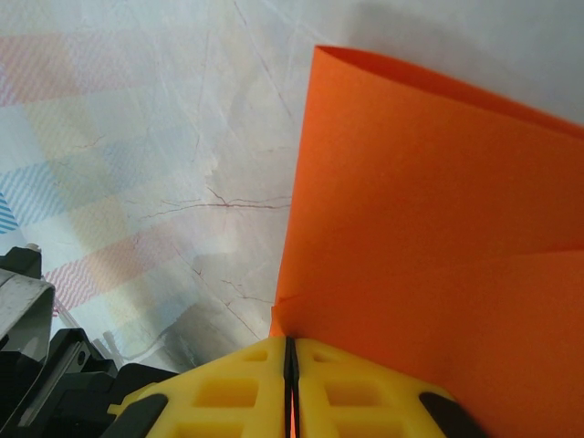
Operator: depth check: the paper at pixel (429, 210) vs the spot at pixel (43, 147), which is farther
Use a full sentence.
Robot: Depth comparison of the paper at pixel (429, 210) and the spot at pixel (43, 147): the farther is the spot at pixel (43, 147).
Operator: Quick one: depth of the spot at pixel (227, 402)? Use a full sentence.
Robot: From the lens, the spot at pixel (227, 402) is about 71 mm away.
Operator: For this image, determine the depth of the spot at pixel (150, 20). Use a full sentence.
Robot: From the viewpoint of this photo, the spot at pixel (150, 20) is 82 mm away.
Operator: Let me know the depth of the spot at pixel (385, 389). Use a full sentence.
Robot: In camera coordinates, the spot at pixel (385, 389) has a depth of 64 mm.
